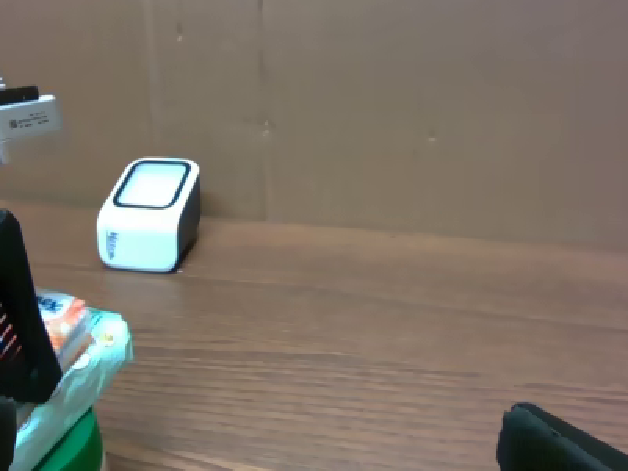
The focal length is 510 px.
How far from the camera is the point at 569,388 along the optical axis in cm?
38.5

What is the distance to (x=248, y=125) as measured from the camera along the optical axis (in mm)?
608

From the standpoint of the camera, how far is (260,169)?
2.060ft

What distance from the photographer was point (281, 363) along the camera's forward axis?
0.396m

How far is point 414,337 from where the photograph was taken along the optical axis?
0.434m

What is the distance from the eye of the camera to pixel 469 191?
59.7 cm

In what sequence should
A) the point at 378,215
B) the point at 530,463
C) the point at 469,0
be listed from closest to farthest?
the point at 530,463 < the point at 469,0 < the point at 378,215

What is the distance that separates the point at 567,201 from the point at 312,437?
1.349 ft

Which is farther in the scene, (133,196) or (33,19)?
(33,19)

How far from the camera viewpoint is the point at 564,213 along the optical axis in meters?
0.590

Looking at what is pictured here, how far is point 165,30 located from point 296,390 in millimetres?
440

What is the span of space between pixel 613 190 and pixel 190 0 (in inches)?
19.79

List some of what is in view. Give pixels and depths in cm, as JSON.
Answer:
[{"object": "green-lidded canister", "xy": [60, 462], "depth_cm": 19.9}]

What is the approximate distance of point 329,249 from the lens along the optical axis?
1.902 ft

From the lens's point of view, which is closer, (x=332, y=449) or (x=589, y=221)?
(x=332, y=449)

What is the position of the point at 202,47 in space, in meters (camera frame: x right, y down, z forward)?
(-0.129, -0.217, 0.578)

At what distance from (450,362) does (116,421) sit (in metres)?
0.251

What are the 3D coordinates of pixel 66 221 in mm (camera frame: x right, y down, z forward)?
(-326, -19, 637)
